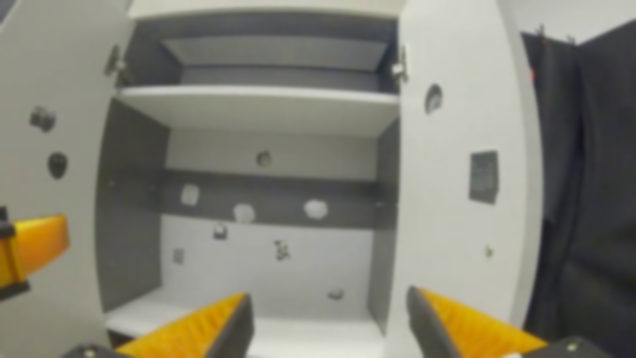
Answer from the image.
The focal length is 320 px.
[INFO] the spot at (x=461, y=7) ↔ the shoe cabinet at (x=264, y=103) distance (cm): 33.4
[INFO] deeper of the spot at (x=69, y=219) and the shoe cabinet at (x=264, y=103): shoe cabinet at (x=264, y=103)
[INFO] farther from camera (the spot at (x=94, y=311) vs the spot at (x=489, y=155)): spot at (x=94, y=311)
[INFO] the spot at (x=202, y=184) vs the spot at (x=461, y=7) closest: spot at (x=461, y=7)
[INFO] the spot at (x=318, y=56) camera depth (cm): 60.0
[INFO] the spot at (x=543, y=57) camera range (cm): 85.4
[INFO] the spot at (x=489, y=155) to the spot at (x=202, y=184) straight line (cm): 59.2
